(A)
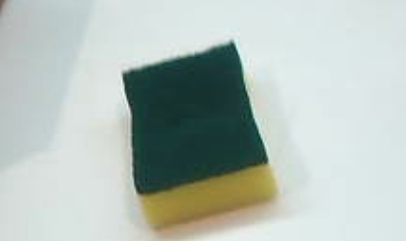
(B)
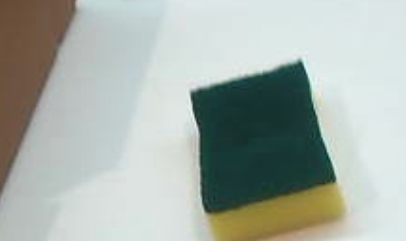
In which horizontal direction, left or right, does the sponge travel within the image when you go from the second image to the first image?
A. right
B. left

B. left

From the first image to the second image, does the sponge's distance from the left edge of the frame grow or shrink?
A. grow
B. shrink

A. grow

